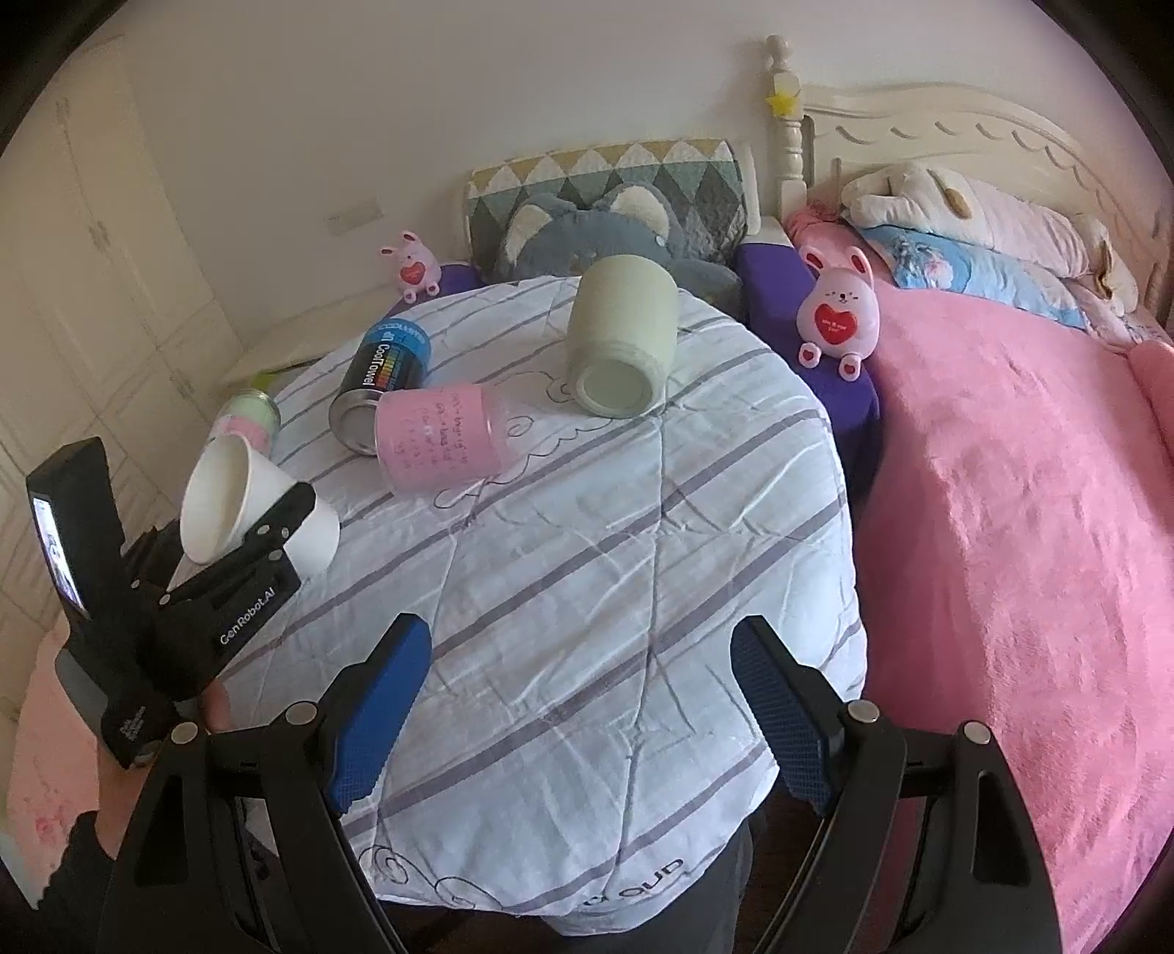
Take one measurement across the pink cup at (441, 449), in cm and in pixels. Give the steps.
True size ≈ 5.8 cm
Endpoints: (436, 388), (445, 487)
Apparent size = √((445 − 436)² + (487 − 388)²) = 99 px
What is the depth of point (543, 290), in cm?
43.9
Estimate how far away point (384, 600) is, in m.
0.227
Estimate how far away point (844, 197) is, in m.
0.735
